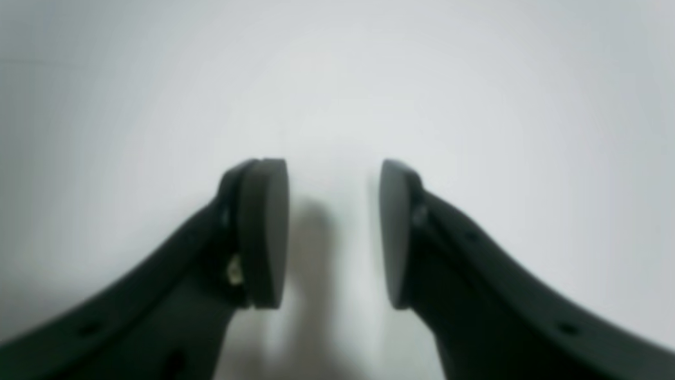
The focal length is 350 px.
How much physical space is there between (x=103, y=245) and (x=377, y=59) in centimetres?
14.8

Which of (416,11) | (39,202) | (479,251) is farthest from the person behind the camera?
(416,11)

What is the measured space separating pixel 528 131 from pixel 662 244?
0.245ft

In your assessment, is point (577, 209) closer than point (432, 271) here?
No

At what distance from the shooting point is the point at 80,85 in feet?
0.513

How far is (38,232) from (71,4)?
0.115 m

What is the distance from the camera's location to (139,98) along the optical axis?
157 mm

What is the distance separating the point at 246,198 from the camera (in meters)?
0.084

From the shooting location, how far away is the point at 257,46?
0.175 meters

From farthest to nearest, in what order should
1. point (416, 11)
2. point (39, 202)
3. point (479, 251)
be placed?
point (416, 11) → point (39, 202) → point (479, 251)

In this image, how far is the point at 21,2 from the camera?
0.559 ft

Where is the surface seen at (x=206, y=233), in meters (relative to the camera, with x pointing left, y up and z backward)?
(0.030, -0.010, -0.081)

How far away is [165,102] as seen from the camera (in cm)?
15.8

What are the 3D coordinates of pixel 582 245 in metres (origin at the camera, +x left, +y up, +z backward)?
(-0.106, -0.024, -0.152)

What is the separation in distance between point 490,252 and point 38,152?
0.572 ft

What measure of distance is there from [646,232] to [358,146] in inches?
5.25

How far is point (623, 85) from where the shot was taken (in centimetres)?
18.9

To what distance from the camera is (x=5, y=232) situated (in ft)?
0.439

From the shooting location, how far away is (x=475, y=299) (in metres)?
0.066

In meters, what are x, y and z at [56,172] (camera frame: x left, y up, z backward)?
(0.116, 0.007, -0.143)

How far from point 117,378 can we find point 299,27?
0.172 meters
